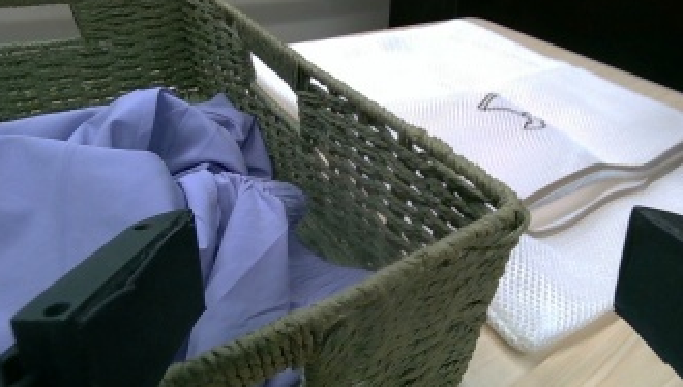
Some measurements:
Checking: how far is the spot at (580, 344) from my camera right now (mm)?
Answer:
Its depth is about 245 mm.
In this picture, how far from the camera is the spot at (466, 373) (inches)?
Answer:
Approximately 9.0 in.
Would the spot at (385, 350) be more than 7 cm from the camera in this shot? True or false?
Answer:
true
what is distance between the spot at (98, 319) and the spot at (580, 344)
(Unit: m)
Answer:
Straight line: 0.258 m.
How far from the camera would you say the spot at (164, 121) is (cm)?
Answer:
It's 27.1 cm away.
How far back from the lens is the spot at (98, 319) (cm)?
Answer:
6.0 cm, roughly.
